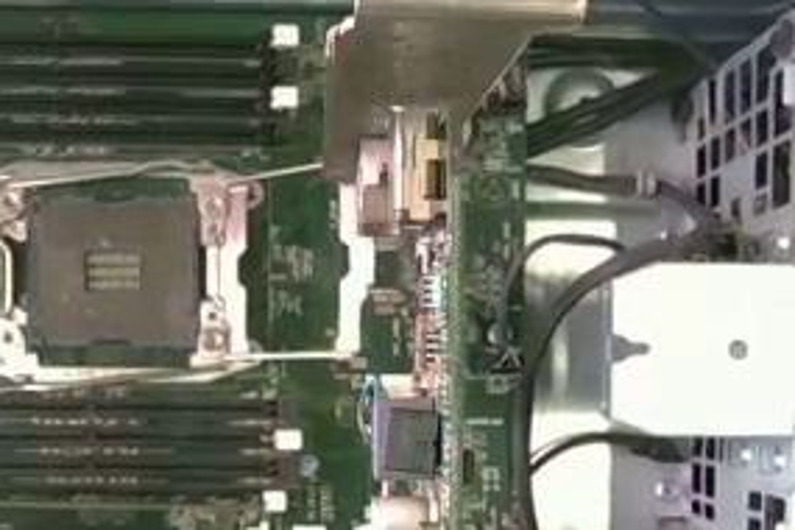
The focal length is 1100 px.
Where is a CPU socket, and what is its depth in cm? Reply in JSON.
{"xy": [99, 269], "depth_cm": 37.7}
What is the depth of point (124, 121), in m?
0.376
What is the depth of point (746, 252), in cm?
34.0
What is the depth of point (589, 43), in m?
0.395
